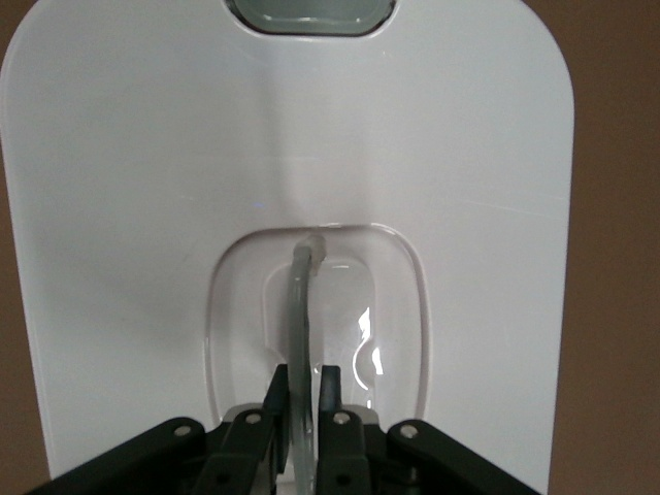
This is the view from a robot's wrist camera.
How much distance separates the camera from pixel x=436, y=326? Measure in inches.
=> 8.2 inches
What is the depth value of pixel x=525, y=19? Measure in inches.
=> 6.7 inches
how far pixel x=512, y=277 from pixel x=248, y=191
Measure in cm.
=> 13.8 centimetres
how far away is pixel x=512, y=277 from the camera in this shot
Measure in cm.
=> 20.3 centimetres
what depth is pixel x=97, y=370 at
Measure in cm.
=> 17.9 centimetres
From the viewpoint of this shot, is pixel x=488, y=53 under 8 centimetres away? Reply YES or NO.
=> NO
